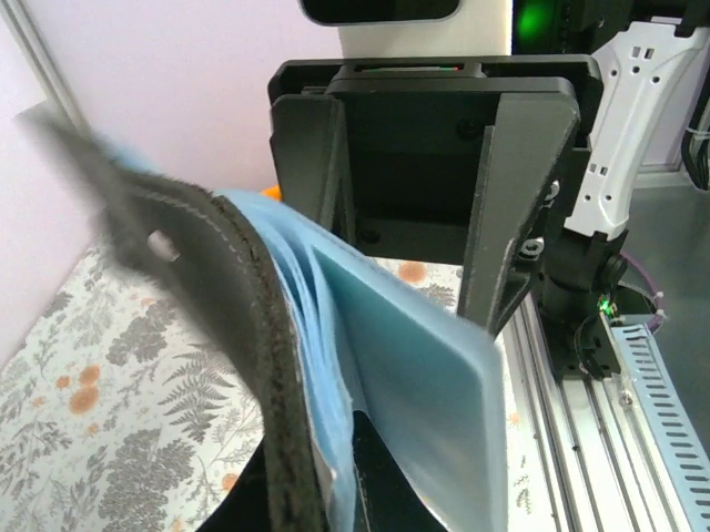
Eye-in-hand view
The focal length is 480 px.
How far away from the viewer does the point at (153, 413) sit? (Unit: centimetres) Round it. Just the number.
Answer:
58
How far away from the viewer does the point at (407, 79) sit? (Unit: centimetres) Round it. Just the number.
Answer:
14
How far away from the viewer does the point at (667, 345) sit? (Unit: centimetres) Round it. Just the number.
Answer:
58
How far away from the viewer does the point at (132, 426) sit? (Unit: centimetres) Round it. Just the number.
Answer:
57
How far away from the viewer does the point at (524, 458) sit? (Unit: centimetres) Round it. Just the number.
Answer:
51
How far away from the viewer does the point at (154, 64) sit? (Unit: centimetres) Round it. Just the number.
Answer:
75
